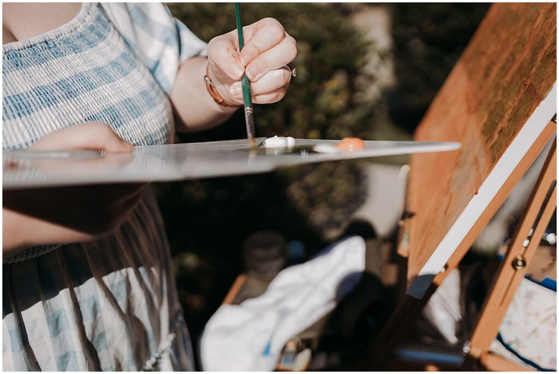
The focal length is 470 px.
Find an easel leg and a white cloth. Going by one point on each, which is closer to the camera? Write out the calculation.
Easel leg: at (517, 256), depth ≈ 57.9 cm
White cloth: at (281, 310), depth ≈ 79.4 cm
Compare the depths: 57.9 < 79.4
Closer to the camera: easel leg
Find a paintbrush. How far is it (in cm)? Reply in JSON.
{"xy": [245, 83], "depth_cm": 56.3}
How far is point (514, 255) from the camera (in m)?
0.580
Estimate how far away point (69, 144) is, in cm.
40.6
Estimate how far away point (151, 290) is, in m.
0.635
